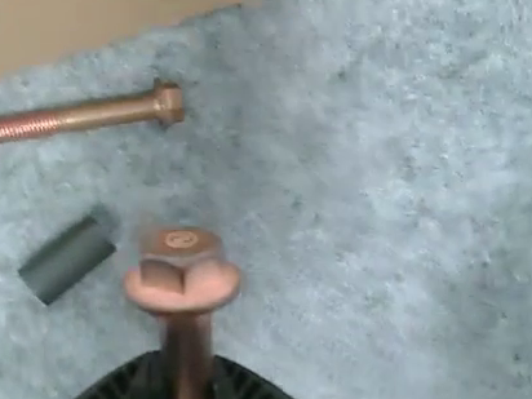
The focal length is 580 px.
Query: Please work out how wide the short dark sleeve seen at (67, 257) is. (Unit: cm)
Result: 1.8 cm
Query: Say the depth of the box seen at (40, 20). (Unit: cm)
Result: 19.0 cm
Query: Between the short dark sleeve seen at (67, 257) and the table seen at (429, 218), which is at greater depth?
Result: The table
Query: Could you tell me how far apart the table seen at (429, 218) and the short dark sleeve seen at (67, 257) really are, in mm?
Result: 162 mm
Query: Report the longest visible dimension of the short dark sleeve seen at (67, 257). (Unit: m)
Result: 0.035 m
